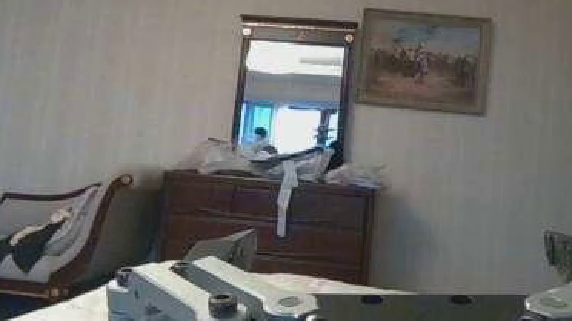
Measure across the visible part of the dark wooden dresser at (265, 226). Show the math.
Actual span ≈ 115.4 cm
Edges: (161, 216), (369, 236)
Span in pixels = √((369 − 161)² + (236 − 216)²) = 209 px
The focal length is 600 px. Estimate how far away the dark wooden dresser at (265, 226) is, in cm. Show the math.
Depth = focal length × actual span ÷ span in pixels = 600 × 115.4 ÷ 209 = 331.3 cm
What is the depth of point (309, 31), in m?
3.860
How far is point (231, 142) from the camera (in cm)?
353.6
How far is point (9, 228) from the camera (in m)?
3.757
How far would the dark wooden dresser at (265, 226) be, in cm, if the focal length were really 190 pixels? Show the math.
Depth = focal length × actual span ÷ span in pixels = 190 × 115.4 ÷ 209 = 104.9 cm
